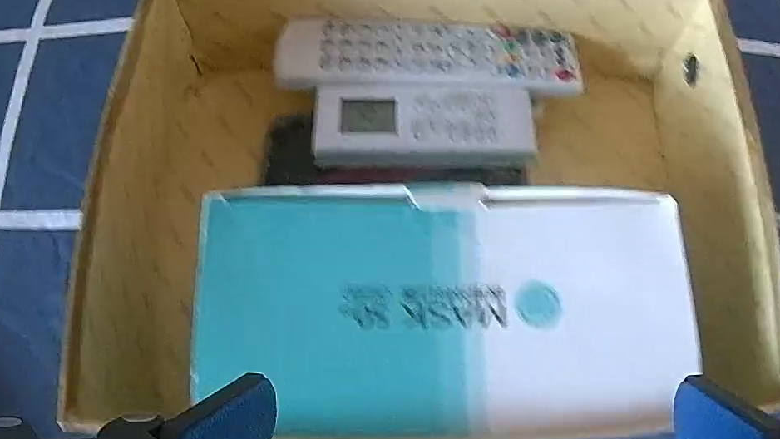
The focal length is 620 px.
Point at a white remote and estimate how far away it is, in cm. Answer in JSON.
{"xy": [315, 49], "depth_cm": 33.0}
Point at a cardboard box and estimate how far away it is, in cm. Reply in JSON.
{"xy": [195, 98], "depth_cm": 36.0}
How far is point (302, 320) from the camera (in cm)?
22.5
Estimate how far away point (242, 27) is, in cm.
34.1
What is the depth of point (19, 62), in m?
0.357
